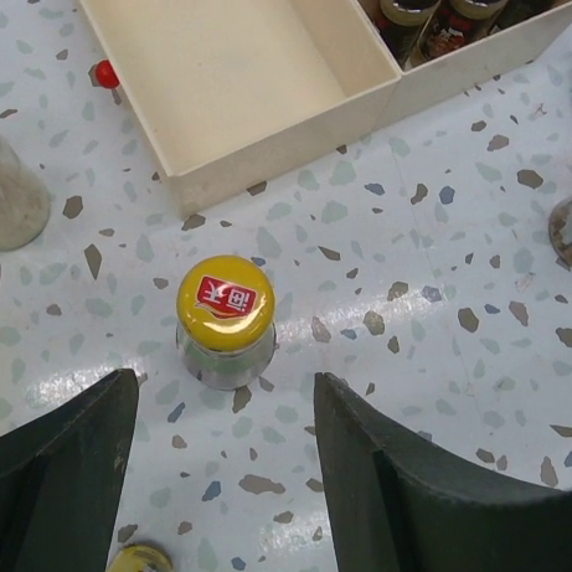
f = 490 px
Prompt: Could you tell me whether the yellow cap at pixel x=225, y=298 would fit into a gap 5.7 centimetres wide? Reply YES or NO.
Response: YES

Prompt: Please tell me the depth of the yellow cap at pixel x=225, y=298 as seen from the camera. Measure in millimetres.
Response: About 160 millimetres.

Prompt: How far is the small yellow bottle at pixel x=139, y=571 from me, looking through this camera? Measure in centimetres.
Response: The depth is 26.9 centimetres.

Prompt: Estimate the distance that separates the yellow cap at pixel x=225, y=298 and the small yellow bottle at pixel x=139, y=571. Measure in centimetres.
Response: They're about 19.5 centimetres apart.

